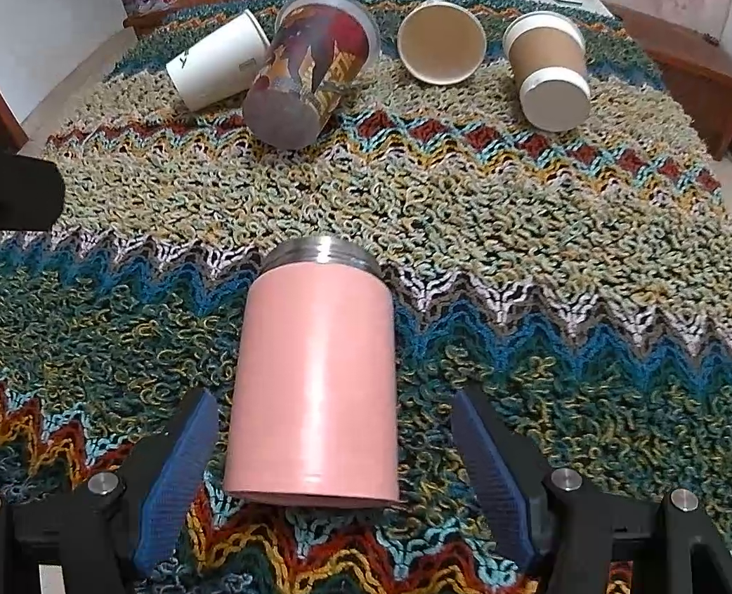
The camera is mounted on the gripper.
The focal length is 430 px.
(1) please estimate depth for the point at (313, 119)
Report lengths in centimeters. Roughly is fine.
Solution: 26 cm
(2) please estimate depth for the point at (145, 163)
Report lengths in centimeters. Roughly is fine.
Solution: 31 cm
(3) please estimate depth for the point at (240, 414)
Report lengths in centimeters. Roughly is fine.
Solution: 15 cm
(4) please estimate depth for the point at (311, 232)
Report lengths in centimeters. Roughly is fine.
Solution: 25 cm
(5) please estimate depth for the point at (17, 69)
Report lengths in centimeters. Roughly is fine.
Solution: 147 cm
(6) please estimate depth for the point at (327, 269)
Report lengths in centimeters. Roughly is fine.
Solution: 17 cm
